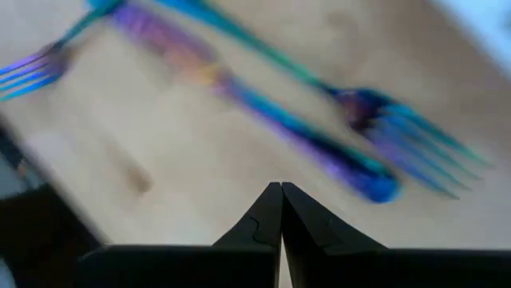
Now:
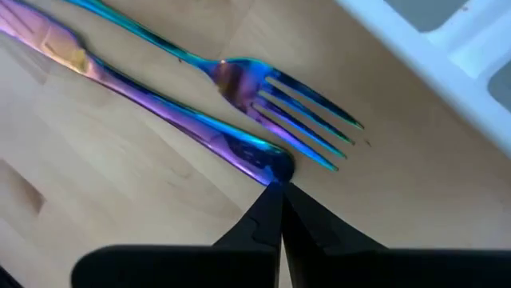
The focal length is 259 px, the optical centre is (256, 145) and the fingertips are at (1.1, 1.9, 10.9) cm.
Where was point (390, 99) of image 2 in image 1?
out of view
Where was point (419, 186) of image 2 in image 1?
out of view
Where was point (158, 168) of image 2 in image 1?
[273, 177]
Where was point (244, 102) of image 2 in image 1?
[364, 126]
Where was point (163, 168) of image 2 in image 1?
[278, 177]
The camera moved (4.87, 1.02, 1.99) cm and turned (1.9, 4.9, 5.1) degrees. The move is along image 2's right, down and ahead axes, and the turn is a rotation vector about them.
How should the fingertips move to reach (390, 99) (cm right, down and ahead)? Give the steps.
Match in image 1: out of view, so can't triangulate
Depth by eye: about 10.3 cm
Right of the camera = (x - centre x) * depth / focal length = (390 - 256) * 10.3 / 259 = 5.3 cm
Down from the camera = (y - centre y) * depth / focal length = (99 - 145) * 10.3 / 259 = -1.8 cm
Offset = (right, down, depth) - fingertips = (5.3, -1.8, 10.3) - (1.1, 1.9, 10.9) = (4.2, -3.7, -0.6) cm
Would closing now pinch that exact spot? no
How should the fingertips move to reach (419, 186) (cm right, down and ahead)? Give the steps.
Match in image 1: out of view, so can't triangulate
Depth by eye: about 10.7 cm
Right of the camera = (x - centre x) * depth / focal length = (419 - 256) * 10.7 / 259 = 6.7 cm
Down from the camera = (y - centre y) * depth / focal length = (186 - 145) * 10.7 / 259 = 1.7 cm
Offset = (right, down, depth) - fingertips = (6.7, 1.7, 10.7) - (1.1, 1.9, 10.9) = (5.6, -0.2, -0.2) cm
Would closing now pinch that exact spot? no
